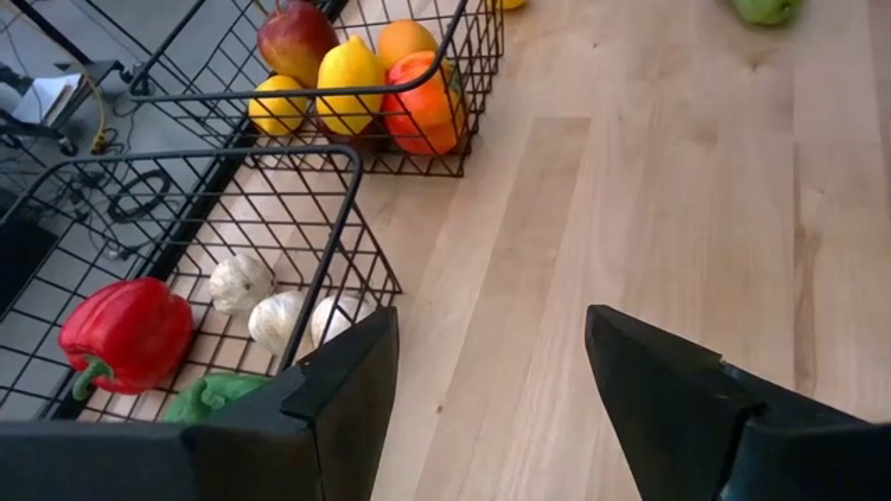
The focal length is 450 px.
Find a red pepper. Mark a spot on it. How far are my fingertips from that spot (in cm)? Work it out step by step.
Where the fingertips would meet: pixel (491, 333), depth: about 11.0 cm
Red pepper: pixel (127, 334), depth: about 31.6 cm
Ahead = object depth - fingertip depth = 31.6 - 11.0 = 20.6 cm
Right of the fingertips: about -23.8 cm
Down from the fingertips: about 3.8 cm
Straight-line distance = sqrt(ahead^2 + right^2 + down^2) = sqrt(20.6^2 + (-23.8)^2 + 3.8^2) = 31.7 cm
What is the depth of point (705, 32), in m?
0.39
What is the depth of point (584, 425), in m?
0.26
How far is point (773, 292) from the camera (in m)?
0.27
